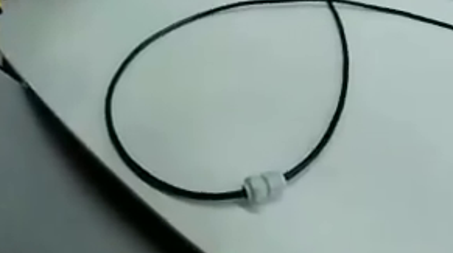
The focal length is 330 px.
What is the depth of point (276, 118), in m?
0.30
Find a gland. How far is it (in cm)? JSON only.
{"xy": [260, 188], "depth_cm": 25.1}
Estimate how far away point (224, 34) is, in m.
0.38
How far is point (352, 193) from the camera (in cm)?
24.6
